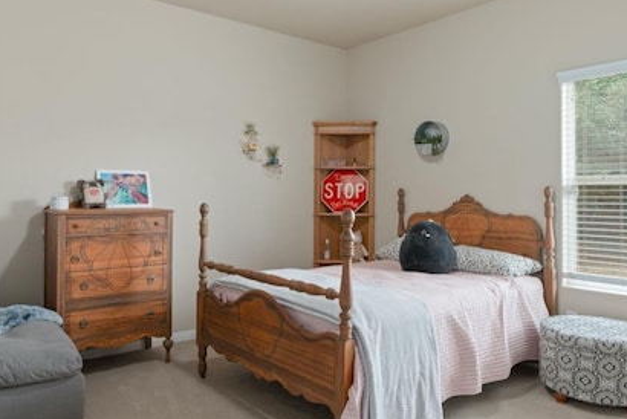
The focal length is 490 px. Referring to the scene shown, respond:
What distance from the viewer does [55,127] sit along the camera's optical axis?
3.61 meters

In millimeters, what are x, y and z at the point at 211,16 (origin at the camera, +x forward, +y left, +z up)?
(4347, 911, 1735)

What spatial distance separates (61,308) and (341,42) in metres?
3.60

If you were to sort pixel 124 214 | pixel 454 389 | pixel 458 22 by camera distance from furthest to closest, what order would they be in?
1. pixel 458 22
2. pixel 124 214
3. pixel 454 389

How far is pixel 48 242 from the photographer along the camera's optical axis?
3.47m

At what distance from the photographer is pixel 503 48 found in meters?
3.94

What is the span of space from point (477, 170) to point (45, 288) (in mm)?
3468

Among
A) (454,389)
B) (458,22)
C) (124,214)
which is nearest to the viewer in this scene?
(454,389)

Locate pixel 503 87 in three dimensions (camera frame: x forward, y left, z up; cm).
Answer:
(395, -154, 99)

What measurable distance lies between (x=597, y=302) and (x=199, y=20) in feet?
12.6

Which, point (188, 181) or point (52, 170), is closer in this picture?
point (52, 170)

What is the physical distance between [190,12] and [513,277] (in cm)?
337

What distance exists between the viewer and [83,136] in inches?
147

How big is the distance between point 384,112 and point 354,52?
85cm

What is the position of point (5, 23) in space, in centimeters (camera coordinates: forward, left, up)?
(339, 215, 130)

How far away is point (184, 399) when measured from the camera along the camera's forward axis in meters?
3.04

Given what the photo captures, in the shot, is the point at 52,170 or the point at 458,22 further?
the point at 458,22

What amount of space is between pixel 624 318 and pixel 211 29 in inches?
154

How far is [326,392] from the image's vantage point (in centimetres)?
239

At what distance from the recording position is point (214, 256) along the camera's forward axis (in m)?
4.43

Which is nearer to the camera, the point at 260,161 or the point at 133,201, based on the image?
the point at 133,201

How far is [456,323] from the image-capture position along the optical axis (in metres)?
2.79

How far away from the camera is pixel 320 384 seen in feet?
7.95
